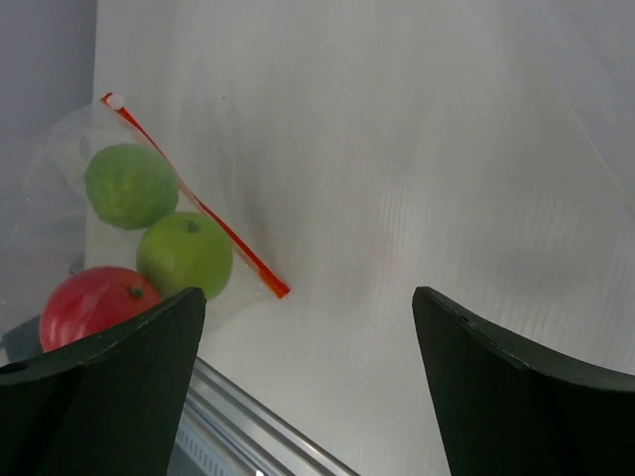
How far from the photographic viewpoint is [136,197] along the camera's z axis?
1.034 ft

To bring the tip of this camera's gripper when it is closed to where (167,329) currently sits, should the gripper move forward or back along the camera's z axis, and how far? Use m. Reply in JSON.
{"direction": "back", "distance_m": 0.037}

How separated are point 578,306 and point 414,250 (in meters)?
0.106

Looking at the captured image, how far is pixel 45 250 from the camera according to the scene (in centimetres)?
75.5

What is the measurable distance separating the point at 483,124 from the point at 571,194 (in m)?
0.069

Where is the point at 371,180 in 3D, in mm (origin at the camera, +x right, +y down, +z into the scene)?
(43, -48, 307)

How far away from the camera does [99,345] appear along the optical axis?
3.48 inches

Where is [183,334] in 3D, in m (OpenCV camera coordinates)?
(-0.043, 0.030, 0.125)

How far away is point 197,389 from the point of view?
1.579 feet

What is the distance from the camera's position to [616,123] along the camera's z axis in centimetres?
20.4

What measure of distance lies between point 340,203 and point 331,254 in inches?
1.74

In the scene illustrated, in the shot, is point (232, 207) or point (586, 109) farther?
point (232, 207)

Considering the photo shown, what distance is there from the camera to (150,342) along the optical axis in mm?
100

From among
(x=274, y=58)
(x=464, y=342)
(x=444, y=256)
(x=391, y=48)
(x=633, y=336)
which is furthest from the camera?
(x=274, y=58)

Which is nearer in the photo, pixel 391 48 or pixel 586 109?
pixel 586 109

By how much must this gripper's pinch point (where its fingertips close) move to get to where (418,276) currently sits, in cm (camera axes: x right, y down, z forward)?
(7.7, 0.5, 13.4)

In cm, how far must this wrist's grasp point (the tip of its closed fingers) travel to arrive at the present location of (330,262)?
18.8

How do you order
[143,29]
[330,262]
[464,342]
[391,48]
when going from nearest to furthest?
[464,342] < [391,48] < [330,262] < [143,29]

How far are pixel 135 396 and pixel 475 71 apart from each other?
26.2cm

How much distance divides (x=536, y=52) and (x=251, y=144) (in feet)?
0.870

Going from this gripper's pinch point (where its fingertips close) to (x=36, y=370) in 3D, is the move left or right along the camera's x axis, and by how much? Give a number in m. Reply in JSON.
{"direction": "left", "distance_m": 0.049}

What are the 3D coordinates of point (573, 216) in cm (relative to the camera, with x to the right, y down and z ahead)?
(14.5, -1.4, 21.8)

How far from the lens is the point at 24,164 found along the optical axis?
0.700 meters

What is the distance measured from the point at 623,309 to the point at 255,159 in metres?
0.323

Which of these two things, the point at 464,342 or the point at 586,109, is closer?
the point at 464,342

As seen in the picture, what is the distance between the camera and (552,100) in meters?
0.223

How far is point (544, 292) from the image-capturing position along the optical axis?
0.229 metres
